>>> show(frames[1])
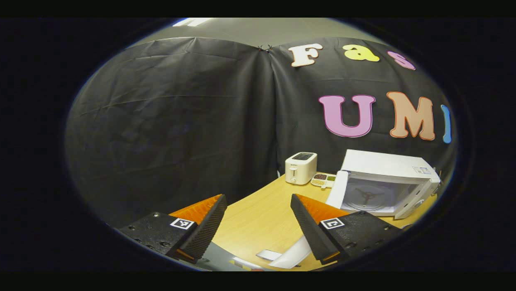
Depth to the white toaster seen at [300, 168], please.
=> ~58.6 cm
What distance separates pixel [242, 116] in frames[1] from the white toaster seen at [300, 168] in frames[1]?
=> ~43.7 cm
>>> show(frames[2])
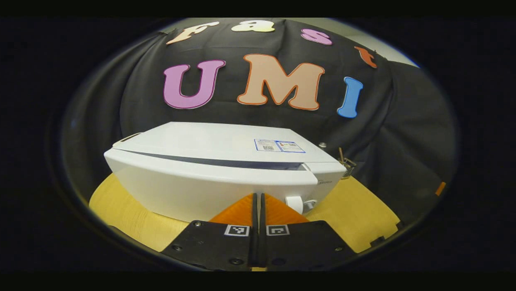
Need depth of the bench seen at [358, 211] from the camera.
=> ~31.5 cm
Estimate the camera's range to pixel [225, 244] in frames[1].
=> ~28.7 cm
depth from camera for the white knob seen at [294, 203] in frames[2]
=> ~14.1 cm
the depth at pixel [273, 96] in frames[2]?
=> ~47.8 cm
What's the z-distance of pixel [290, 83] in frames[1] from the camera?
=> ~75.5 cm
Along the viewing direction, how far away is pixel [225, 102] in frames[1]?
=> ~64.8 cm
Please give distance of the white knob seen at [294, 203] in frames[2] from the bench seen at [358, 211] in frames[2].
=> ~40.7 cm
